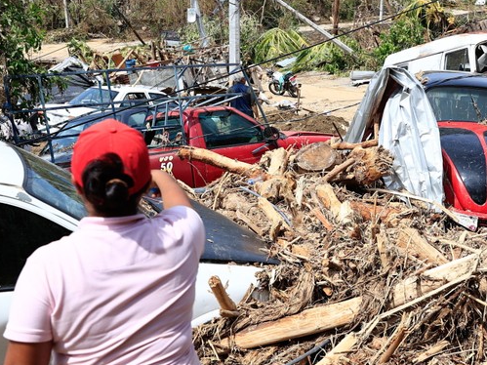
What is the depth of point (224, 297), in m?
4.314
